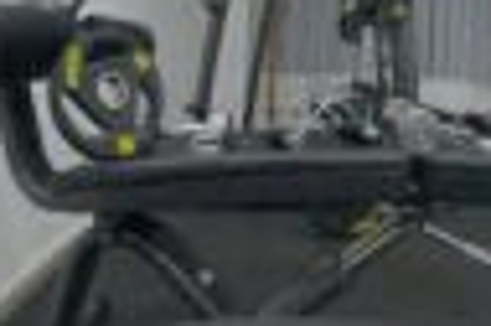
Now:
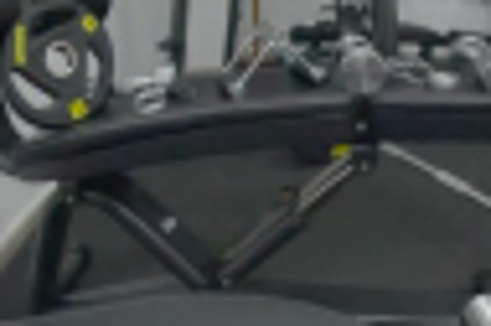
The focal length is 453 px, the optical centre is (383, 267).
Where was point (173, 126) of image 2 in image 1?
[233, 168]
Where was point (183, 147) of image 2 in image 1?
[239, 192]
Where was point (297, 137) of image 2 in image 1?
[354, 191]
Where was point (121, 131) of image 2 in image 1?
[178, 168]
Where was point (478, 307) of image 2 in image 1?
out of view
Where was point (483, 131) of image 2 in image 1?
out of view
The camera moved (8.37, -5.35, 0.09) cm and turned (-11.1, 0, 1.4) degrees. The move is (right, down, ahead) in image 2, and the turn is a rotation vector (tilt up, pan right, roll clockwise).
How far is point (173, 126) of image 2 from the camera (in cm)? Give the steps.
Match in image 1: (233, 168)
Lens distortion: too large to triangulate
Depth by eye ≈ 62.5 cm
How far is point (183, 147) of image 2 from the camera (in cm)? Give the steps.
Match in image 1: (239, 192)
Lens distortion: too large to triangulate
Depth by eye ≈ 64.6 cm
